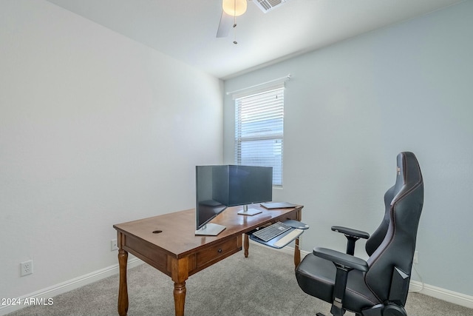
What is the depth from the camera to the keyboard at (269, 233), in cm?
170.1
